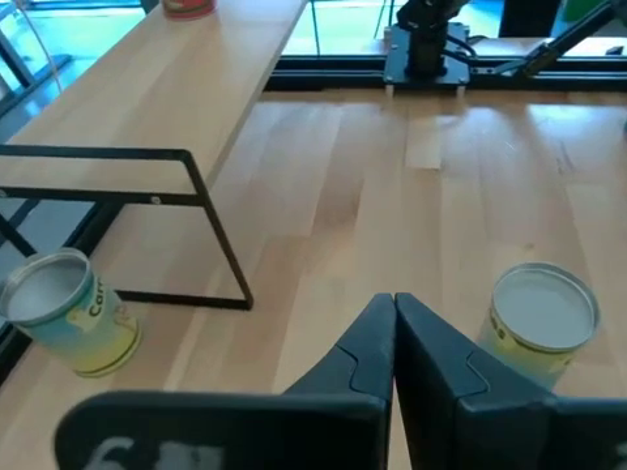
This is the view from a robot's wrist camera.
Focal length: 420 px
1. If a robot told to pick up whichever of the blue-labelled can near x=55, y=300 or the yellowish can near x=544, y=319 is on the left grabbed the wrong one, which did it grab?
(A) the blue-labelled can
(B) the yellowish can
(B) the yellowish can
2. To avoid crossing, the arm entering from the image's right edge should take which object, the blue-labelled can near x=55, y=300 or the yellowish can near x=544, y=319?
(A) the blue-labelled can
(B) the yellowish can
(B) the yellowish can
